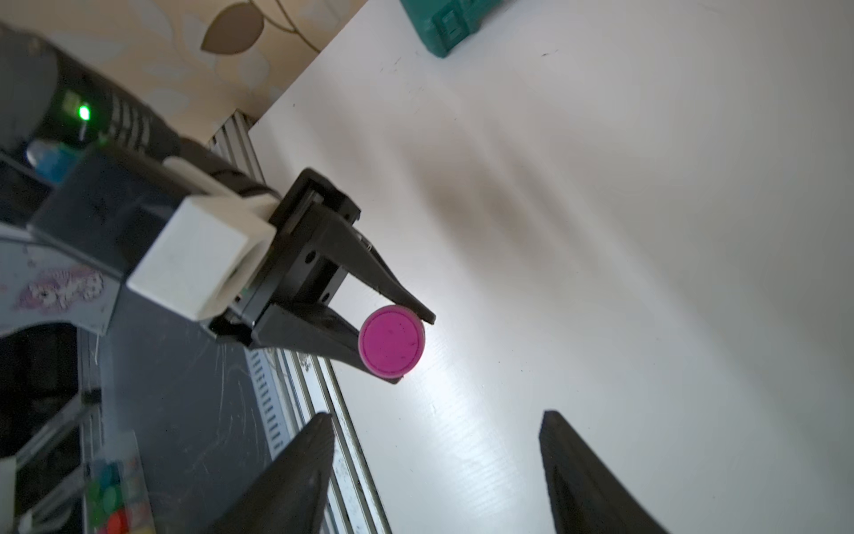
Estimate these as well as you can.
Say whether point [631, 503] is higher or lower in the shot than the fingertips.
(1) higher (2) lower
(2)

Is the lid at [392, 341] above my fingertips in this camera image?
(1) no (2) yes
(2)

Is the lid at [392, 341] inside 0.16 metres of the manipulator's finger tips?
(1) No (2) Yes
(2)

